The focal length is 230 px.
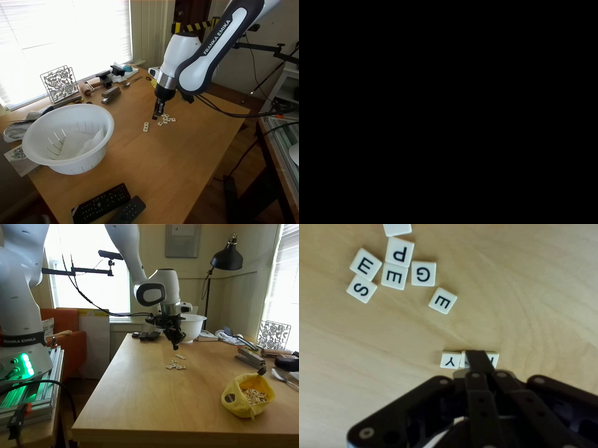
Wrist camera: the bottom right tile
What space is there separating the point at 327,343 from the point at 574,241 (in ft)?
0.741

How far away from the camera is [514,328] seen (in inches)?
8.51

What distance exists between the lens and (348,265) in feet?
0.570

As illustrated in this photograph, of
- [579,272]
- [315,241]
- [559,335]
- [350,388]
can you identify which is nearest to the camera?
[315,241]

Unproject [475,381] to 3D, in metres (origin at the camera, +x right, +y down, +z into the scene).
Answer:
(0.014, 0.024, 0.122)

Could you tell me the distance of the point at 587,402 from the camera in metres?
0.106

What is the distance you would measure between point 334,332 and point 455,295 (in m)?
0.115

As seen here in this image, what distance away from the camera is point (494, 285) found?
0.192m

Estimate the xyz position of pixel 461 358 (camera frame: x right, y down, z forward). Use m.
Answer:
(0.013, 0.023, 0.228)

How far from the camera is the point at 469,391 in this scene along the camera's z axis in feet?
0.352

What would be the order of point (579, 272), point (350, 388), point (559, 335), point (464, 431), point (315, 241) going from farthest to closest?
point (350, 388)
point (559, 335)
point (579, 272)
point (315, 241)
point (464, 431)

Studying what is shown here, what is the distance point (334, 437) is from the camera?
29.0cm

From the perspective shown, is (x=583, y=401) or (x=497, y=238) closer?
(x=583, y=401)

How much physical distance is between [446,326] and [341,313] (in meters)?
0.094

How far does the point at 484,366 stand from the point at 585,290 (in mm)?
123

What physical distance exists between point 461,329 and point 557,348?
99mm

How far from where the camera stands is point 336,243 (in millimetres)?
165

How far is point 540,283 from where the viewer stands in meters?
0.193

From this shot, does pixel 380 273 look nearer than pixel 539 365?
Yes

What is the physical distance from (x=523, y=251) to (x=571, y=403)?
11.9 cm

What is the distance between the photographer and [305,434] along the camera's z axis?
0.929 feet

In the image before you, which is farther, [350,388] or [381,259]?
[350,388]

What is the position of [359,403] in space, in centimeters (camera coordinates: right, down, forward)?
(-10.2, 7.8, 25.8)
